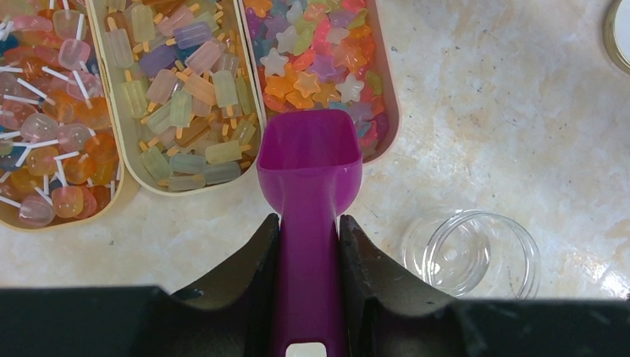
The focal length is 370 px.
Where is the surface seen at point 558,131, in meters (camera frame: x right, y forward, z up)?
(0.216, 0.325, 0.041)

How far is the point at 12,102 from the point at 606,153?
482mm

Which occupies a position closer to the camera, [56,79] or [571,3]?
[56,79]

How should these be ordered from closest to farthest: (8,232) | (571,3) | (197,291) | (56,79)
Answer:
(197,291), (56,79), (8,232), (571,3)

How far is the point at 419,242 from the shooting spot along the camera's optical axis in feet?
1.037

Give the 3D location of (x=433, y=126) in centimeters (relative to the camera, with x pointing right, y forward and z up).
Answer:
(10.3, 31.7, 4.5)

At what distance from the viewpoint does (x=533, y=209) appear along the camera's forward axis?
0.323m

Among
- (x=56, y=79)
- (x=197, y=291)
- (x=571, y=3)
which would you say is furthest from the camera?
(x=571, y=3)

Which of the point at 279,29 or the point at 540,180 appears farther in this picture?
the point at 540,180

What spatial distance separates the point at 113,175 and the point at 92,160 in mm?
18

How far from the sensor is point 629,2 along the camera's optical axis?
1.064 ft

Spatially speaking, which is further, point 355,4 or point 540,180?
point 540,180

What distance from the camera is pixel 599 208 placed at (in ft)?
1.075

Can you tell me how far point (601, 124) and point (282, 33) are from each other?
0.293 meters

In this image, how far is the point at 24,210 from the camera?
0.848 ft

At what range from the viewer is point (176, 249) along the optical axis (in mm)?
301

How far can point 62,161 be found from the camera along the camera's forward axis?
10.30 inches

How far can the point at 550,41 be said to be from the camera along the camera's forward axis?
1.062ft

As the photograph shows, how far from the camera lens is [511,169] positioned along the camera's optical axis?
1.055ft

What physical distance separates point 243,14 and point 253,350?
24.6 centimetres

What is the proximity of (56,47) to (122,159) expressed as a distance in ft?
0.326

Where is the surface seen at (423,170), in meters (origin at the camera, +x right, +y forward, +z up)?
(0.094, 0.316, 0.007)

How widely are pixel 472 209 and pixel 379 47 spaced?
0.159 metres
